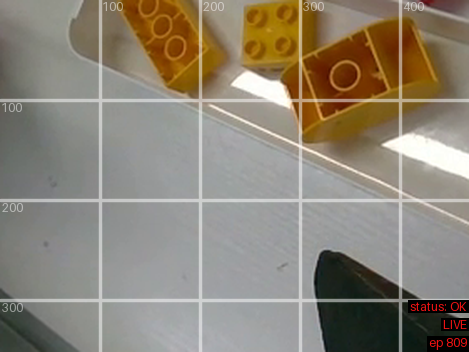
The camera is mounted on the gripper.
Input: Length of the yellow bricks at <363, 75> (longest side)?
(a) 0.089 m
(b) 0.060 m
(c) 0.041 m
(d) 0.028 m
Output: b
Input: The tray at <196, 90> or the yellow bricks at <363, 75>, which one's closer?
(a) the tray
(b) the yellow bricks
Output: b
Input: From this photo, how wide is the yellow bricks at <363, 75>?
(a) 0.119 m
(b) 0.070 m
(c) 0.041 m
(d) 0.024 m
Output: c
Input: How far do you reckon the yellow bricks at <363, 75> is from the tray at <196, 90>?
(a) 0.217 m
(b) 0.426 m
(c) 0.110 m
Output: c
